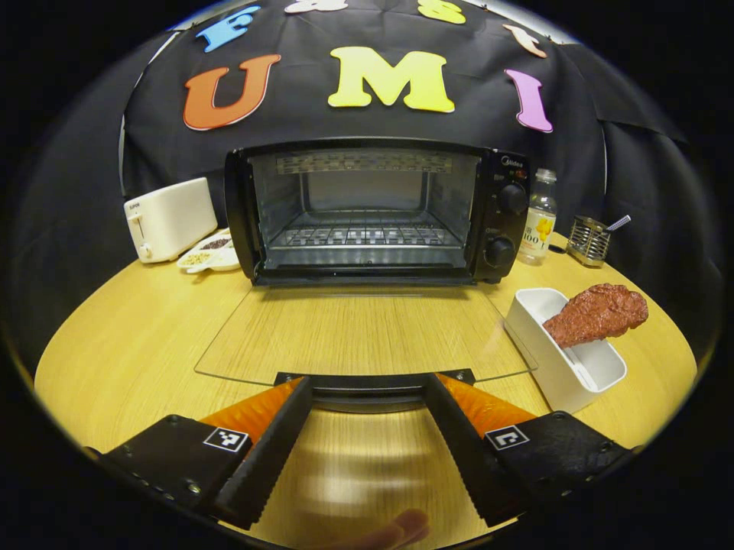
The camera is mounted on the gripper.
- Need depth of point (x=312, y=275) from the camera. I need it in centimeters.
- ~29.0 cm
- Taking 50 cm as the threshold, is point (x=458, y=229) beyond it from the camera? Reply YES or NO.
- NO
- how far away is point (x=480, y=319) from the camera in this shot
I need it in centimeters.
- ~24.9 cm
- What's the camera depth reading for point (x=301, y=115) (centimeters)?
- ~48.8 cm
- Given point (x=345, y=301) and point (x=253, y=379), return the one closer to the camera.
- point (x=253, y=379)
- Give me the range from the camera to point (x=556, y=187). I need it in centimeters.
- ~58.6 cm
